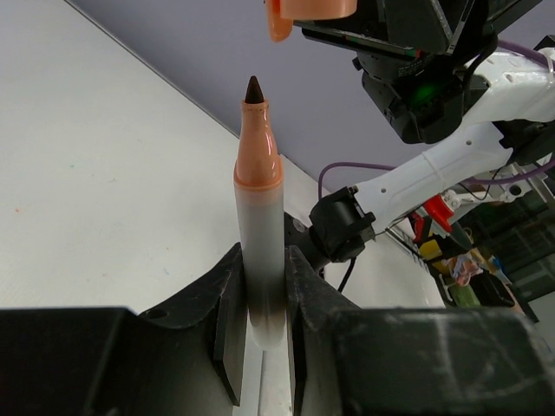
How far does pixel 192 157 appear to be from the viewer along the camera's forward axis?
20.31 inches

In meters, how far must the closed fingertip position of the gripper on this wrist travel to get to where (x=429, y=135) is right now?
0.18

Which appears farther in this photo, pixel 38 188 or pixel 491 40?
pixel 38 188

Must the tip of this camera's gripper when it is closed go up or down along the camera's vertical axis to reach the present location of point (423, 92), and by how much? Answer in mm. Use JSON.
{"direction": "up", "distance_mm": 101}

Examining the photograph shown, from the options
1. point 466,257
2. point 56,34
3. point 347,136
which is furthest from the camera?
point 466,257

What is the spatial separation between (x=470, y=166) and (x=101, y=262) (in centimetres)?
43.3

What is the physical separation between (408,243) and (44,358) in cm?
104.5

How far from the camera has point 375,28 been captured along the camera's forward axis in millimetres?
129

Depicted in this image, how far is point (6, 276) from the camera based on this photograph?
0.26 meters

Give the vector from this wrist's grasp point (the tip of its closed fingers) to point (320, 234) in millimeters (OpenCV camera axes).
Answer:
(62, 14, 324)

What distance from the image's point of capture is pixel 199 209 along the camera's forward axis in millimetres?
459

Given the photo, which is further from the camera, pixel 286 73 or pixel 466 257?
pixel 466 257

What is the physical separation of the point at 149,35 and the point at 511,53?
562 mm

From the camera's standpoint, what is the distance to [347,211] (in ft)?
1.49

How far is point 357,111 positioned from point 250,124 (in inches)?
25.46

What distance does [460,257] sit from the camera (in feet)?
9.16

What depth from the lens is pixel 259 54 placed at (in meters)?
0.62

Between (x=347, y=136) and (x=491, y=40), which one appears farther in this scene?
(x=347, y=136)

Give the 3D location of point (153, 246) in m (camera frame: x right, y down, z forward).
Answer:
(-0.138, 0.037, 0.370)

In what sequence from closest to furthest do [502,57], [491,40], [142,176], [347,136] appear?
[491,40] < [502,57] < [142,176] < [347,136]

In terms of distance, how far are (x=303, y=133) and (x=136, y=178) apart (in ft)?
1.32

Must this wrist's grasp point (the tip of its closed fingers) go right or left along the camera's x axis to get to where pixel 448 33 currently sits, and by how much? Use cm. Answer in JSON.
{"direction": "right", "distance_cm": 6.1}

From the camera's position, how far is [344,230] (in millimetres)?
447

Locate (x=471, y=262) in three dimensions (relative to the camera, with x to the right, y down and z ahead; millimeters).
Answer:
(1568, 404, 2759)

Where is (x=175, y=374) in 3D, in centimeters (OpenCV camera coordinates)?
(-1.4, 2.1, 4.5)

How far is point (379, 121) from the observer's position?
699 millimetres

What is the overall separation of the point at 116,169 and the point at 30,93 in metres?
0.12
